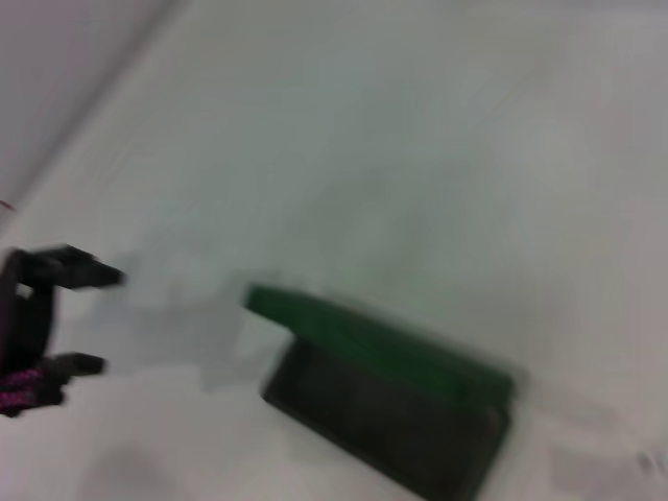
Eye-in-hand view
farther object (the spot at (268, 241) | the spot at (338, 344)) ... The spot at (268, 241)
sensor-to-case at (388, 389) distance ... 372 mm
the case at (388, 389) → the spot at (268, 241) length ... 177 mm
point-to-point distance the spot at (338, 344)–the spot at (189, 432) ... 174 mm
